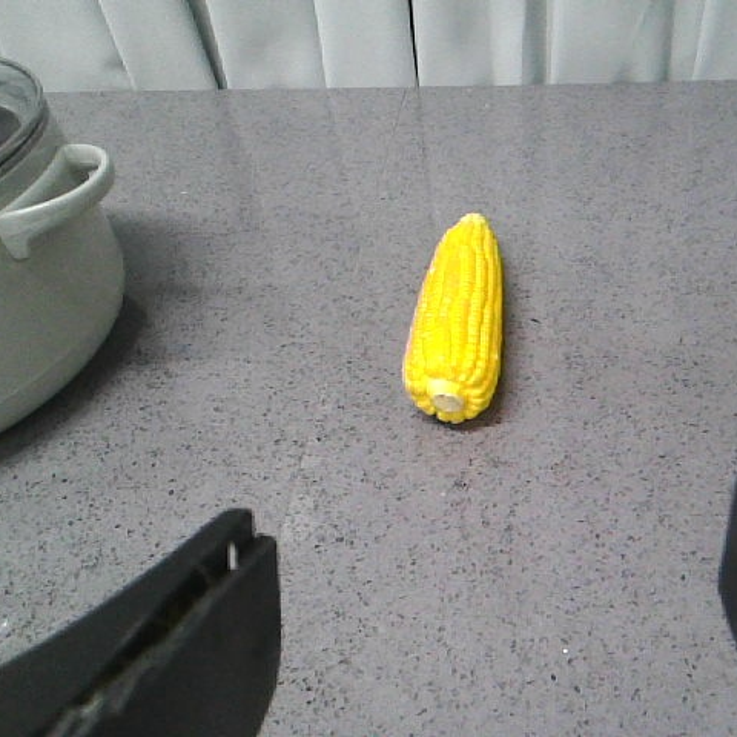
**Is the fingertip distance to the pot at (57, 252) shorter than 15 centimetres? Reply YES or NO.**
NO

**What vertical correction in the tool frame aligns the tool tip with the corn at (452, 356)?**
down by 0.068 metres

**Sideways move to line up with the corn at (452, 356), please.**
left by 0.019 metres

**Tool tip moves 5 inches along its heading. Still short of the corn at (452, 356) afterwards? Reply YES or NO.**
YES

